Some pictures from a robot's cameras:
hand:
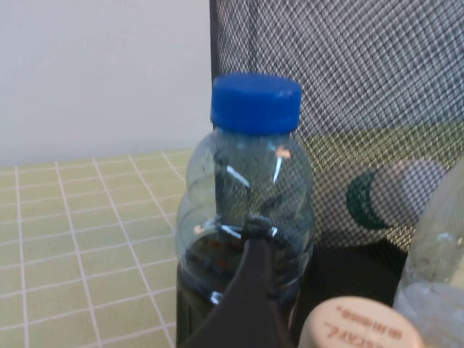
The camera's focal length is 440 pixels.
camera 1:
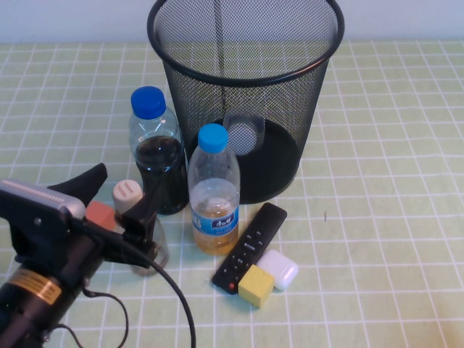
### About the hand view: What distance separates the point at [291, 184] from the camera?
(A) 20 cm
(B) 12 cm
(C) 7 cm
A

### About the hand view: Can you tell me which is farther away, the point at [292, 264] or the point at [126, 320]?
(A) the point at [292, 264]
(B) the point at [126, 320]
B

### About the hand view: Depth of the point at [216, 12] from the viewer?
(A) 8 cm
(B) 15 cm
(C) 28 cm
C

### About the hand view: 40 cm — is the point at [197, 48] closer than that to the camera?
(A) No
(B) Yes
A

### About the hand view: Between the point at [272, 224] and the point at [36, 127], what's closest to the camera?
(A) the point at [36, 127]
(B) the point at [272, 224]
B

